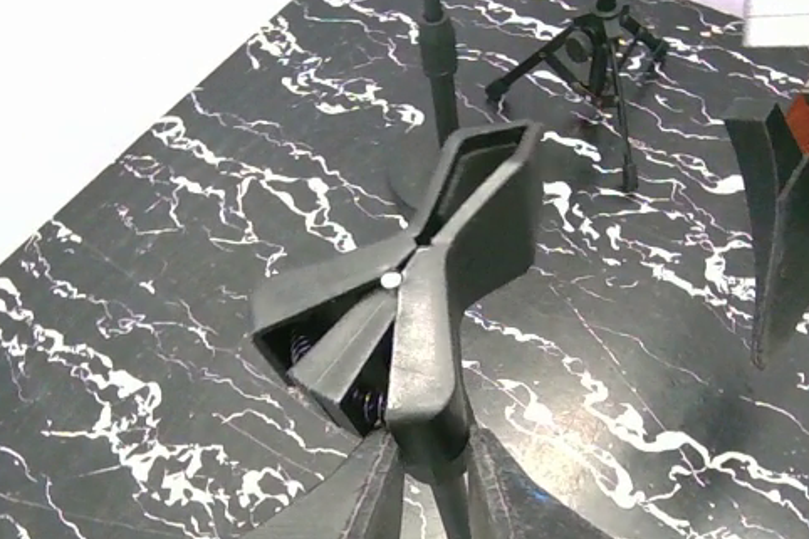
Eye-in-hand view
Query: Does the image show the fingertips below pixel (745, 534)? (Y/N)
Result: N.
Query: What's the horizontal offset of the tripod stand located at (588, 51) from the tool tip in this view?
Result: Right by 109 millimetres.
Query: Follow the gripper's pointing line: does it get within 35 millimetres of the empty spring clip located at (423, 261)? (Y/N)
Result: Y.
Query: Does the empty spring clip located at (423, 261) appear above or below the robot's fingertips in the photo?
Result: Above.
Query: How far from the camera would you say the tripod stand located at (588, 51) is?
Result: 487 millimetres.
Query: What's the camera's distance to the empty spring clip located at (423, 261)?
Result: 155 millimetres.
